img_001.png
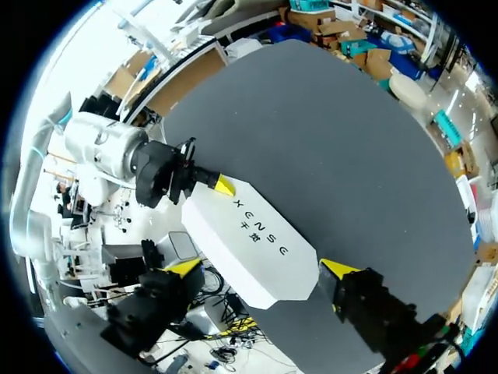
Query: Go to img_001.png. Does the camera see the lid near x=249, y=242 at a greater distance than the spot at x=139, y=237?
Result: No.
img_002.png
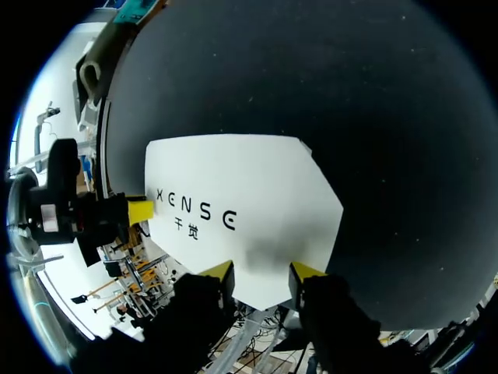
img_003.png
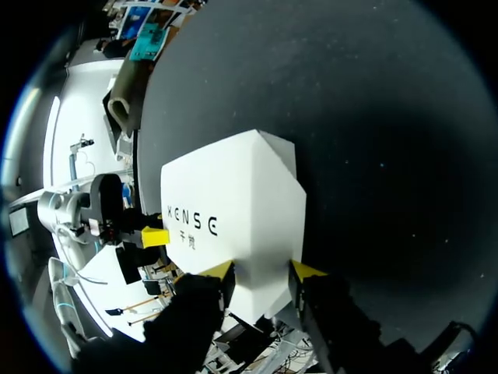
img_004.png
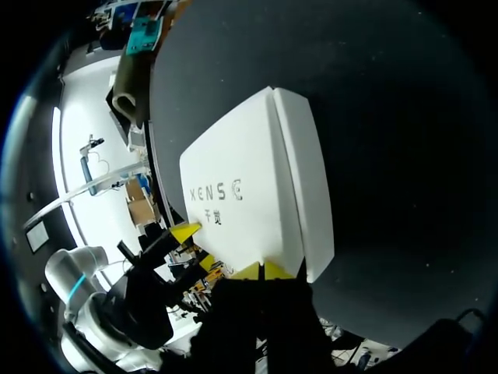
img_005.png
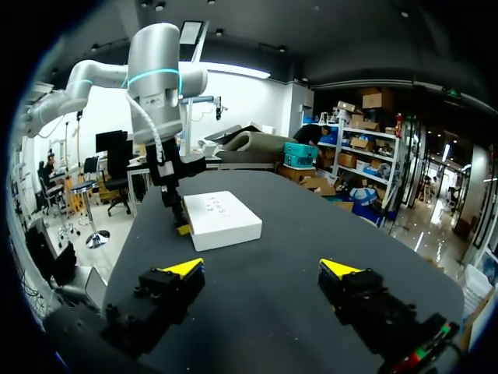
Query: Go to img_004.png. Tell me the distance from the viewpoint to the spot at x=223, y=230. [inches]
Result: 5.6
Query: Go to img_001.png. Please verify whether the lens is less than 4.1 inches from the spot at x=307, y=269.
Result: No.
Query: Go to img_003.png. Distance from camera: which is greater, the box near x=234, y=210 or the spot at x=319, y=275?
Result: box near x=234, y=210
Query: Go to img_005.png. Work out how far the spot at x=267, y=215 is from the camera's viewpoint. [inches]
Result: 18.6
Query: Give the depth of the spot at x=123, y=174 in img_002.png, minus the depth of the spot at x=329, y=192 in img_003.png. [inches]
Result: 8.7
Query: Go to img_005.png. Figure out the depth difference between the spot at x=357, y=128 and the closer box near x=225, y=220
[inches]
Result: 73.1
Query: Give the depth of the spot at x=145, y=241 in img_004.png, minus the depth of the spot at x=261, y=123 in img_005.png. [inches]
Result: -55.6
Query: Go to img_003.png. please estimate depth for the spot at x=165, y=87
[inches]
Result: 12.1
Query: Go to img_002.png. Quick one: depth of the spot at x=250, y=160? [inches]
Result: 4.5
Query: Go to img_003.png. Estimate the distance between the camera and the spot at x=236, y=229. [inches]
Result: 4.1
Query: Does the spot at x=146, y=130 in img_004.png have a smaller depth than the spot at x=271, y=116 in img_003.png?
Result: No.
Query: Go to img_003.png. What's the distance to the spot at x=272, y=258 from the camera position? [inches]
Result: 4.2
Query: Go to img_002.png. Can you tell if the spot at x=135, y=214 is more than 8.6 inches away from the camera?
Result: No.
